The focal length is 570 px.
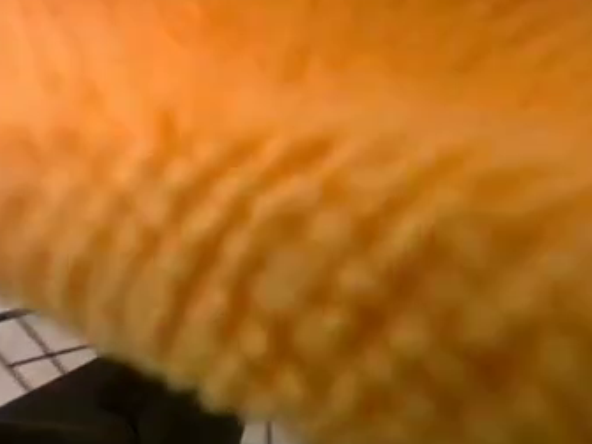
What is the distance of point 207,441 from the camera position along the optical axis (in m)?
0.08

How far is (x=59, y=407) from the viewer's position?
0.06 metres

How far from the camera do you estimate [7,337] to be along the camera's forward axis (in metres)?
0.50

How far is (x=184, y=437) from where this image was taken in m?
0.07

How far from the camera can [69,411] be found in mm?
63

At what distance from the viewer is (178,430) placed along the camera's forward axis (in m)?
0.07

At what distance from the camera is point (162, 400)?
0.230 feet
